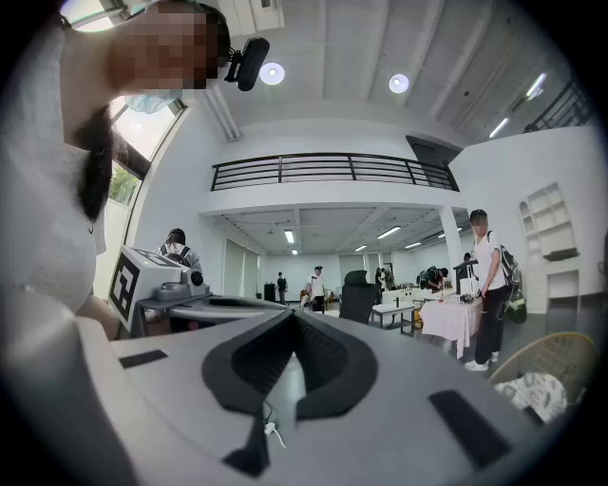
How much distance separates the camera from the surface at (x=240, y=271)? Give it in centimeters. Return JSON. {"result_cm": 479.3}
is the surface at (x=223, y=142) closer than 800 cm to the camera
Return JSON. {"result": true}
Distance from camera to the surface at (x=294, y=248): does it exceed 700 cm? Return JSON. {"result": false}
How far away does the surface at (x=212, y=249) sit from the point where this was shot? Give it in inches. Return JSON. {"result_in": 117.5}
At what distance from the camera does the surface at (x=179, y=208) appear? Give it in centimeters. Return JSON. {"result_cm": 195.1}
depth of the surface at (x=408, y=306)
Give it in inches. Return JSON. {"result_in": 75.7}
